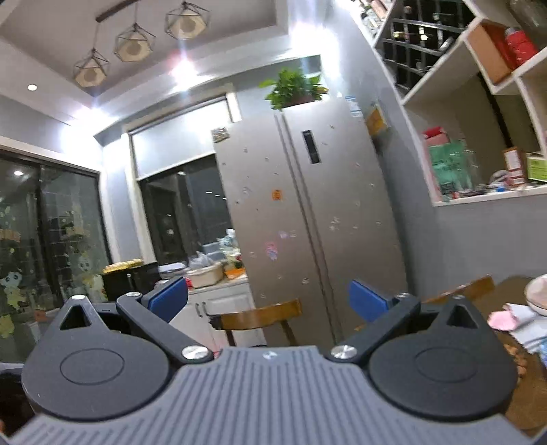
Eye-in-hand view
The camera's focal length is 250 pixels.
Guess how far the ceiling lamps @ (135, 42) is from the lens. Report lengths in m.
0.976 meters

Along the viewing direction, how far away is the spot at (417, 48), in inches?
29.0 inches

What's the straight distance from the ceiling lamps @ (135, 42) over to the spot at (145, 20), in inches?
26.5 inches

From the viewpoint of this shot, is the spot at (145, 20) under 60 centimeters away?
no

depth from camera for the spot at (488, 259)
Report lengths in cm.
69.4 centimeters

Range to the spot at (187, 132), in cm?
229.4 centimeters

